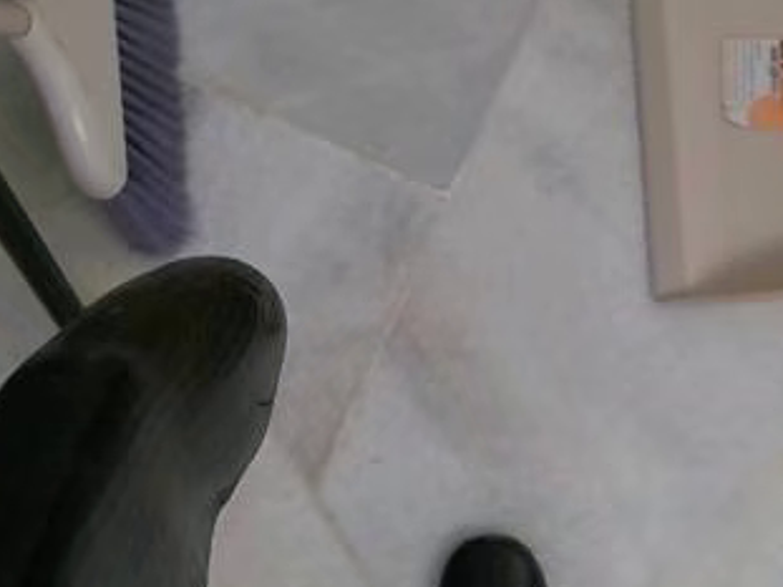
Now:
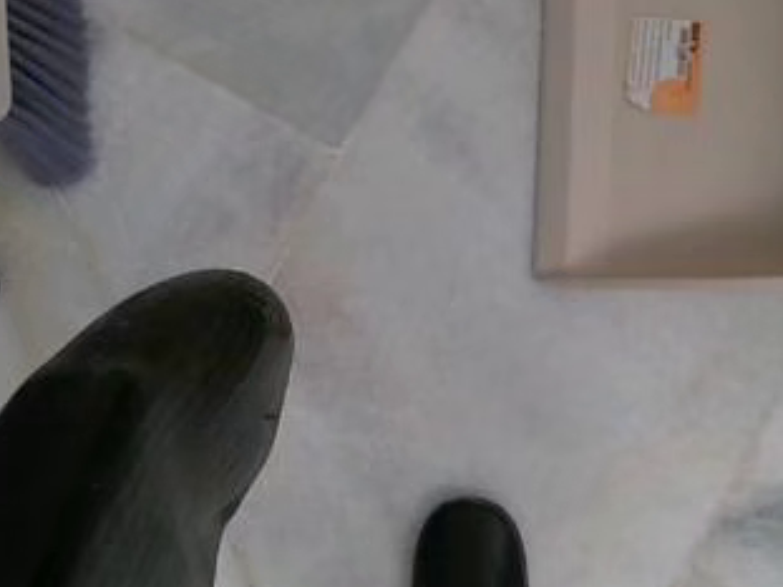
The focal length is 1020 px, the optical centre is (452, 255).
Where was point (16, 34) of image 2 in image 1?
[126, 107]
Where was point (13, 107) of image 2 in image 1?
[127, 178]
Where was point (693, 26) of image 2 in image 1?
[782, 44]
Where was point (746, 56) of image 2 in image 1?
out of view
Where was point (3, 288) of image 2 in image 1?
hidden
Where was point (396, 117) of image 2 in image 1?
[500, 154]
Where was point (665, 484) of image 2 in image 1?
out of view
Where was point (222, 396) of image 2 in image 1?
on the gripper
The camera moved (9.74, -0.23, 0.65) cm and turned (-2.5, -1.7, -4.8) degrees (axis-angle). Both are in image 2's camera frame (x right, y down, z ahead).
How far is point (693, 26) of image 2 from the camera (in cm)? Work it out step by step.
Same point in image 1: (782, 44)
Lens distortion: small
With the camera's turn undone = (782, 44) rotated by (2.5, 1.7, 4.8) degrees = (838, 25)
Parallax in x = 838 - 693 = 145 px
Pixels from centre = 838 - 452 = 386 px
Depth = (focal length · move right - pixels from centre · move ahead) / parallax = (1020 · 9.74 - 386 · 0.65) / 145 = (9934.8 - 250.9) / 145 = 9683.9 / 145 = 66.8 cm
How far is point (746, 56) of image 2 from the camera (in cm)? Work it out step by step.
Same point in image 1: out of view, so can't triangulate
Depth ≈ 65.4 cm
